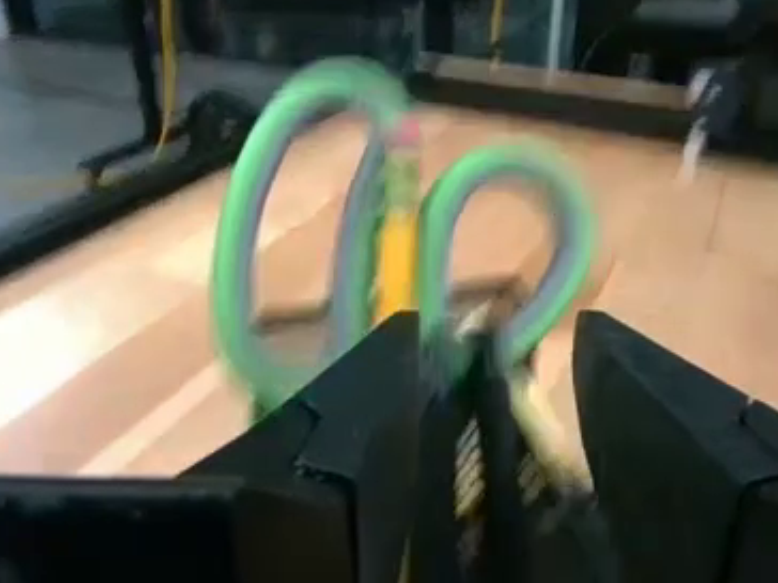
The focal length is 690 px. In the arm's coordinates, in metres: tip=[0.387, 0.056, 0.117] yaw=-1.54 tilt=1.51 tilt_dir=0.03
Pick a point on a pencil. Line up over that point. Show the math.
Pencil: at (392, 233)
Going straight down, the gripper lands at: (476, 472)
Offset right in the image ~ -0.017 m
Offset up in the image ~ 0.032 m
Image right, in the arm's axes = (cos(yaw), sin(yaw)) = (cos(-1.54), sin(-1.54)) = (0.031, -1.000)
Image up, in the arm's axes = (-sin(yaw), cos(yaw)) = (1.000, 0.031)
Move = offset right * image right + offset up * image up = -0.017 * (0.031, -1.000) + 0.032 * (1.000, 0.031) = (0.031, 0.018) m
New position = tip + move = (0.387, 0.056) + (0.031, 0.018) = (0.418, 0.074) m
Length of the move = sqrt(0.031**2 + 0.018**2) = 0.036 m
Lined up before the move (within 0.02 m)? 0.036 >= 0.02, so no
